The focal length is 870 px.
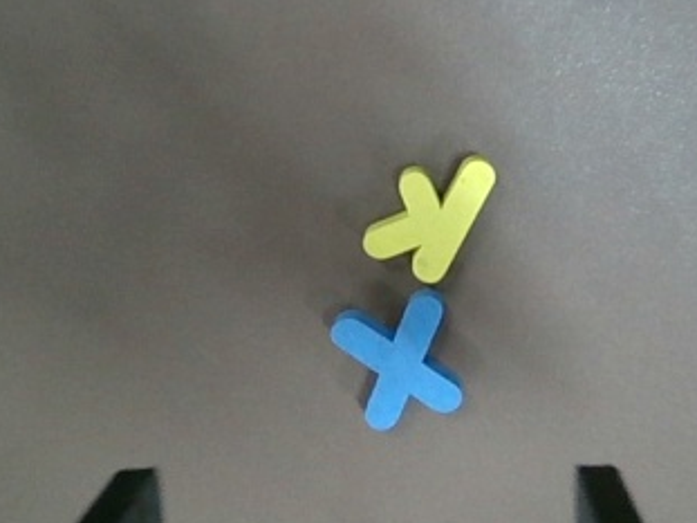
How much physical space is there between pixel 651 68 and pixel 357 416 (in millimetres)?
117

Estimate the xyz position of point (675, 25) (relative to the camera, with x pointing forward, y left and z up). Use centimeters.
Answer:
(20.0, -7.9, 5.7)

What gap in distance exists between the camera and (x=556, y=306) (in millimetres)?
221

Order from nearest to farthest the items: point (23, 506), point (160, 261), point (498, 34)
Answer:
1. point (498, 34)
2. point (160, 261)
3. point (23, 506)

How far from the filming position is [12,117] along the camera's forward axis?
0.717 feet

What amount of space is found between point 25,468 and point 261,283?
0.08 m

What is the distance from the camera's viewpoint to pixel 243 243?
0.22 meters

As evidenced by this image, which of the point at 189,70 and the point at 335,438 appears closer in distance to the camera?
the point at 189,70

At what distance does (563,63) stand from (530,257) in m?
0.05

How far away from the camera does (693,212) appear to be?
0.21 m

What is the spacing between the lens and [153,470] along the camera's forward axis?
0.519 ft

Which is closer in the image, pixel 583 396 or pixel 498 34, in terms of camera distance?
pixel 498 34

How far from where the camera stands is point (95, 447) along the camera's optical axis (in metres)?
0.24

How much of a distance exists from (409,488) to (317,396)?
36mm

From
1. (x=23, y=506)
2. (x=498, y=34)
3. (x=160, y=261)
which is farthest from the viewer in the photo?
(x=23, y=506)

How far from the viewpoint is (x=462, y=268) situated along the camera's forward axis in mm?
220

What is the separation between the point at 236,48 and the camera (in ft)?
0.69

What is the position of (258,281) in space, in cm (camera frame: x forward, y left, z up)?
(22.5, 2.2, -0.5)

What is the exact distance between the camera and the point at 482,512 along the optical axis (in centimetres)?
23.9

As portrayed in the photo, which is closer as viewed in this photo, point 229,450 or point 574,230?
point 574,230

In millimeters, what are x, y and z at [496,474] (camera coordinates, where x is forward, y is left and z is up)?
(236, -40, -57)
